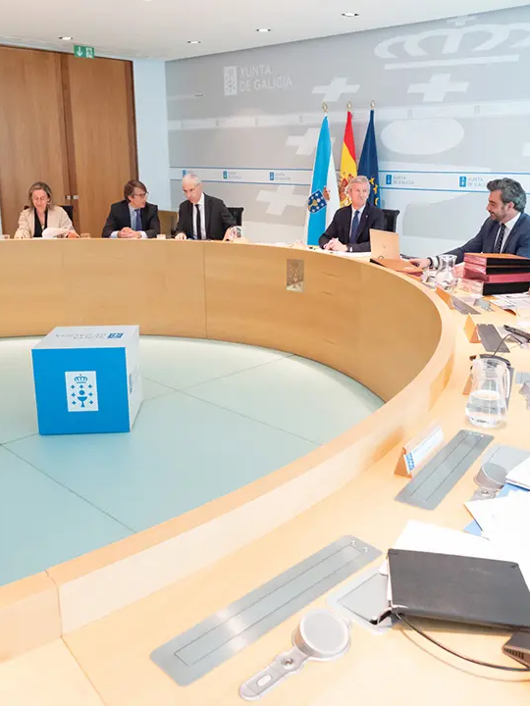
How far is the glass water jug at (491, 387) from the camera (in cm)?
182.2
